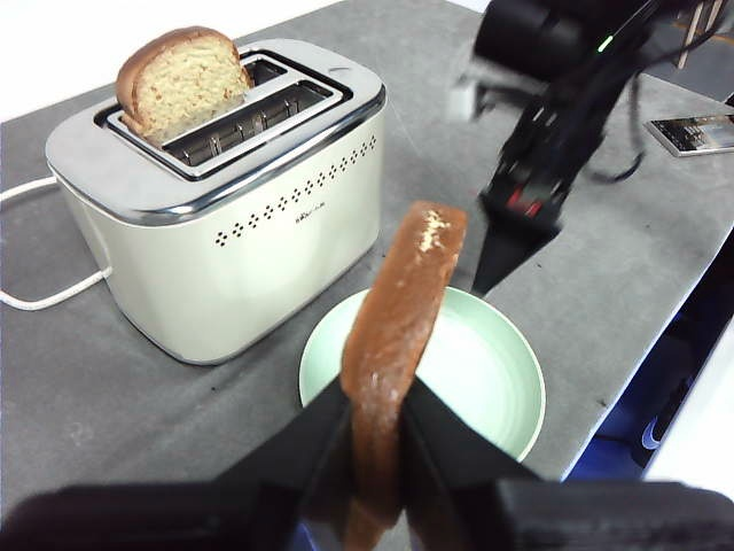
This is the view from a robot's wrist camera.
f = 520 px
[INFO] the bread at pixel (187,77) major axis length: 9.7 centimeters
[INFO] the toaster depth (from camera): 33.9 centimeters
